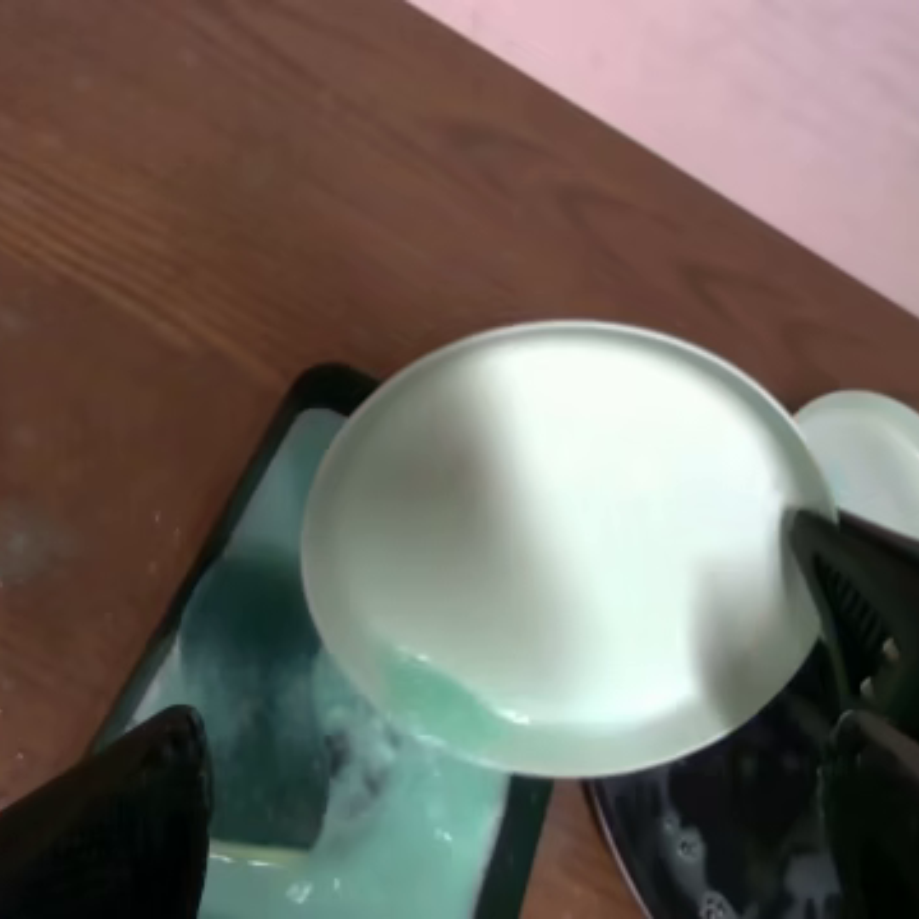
Operator: Required end-effector translation to the wet teal rectangular tray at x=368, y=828? Answer in meters. Digits only. Positive means right and up and forward.
Robot: (-0.066, -0.236, +0.187)
Operator: Where is the plate at x=560, y=608 left-right relative to the gripper fingers, and how far? Answer in meters. Digits only. Positive means right.
Robot: +0.016
Operator: Forward gap along the gripper's axis between gripper tips and the plate at x=560, y=608? Answer in meters. Digits only.
Robot: 0.178
